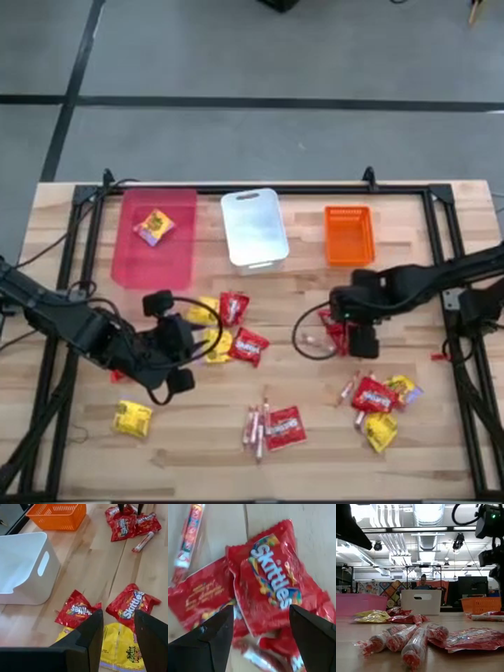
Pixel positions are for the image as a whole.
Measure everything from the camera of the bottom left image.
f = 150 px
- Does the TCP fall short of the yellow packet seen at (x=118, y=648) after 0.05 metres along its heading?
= Yes
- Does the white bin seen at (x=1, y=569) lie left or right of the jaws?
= left
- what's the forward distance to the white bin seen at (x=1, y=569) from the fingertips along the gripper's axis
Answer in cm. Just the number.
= 28.4
